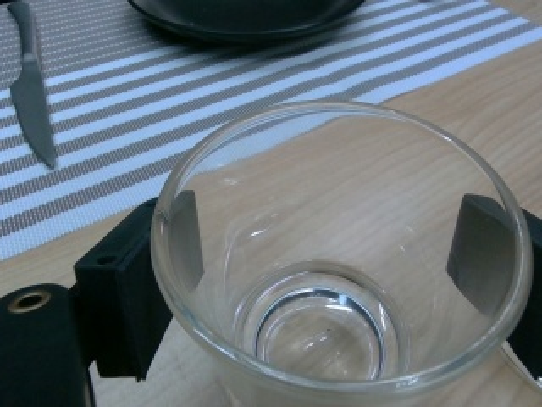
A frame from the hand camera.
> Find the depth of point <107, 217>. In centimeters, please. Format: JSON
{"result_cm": 19.4}
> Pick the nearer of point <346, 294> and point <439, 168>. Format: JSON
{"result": "point <439, 168>"}
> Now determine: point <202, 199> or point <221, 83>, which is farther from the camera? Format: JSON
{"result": "point <221, 83>"}
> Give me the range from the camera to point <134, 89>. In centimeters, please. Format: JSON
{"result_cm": 26.6}
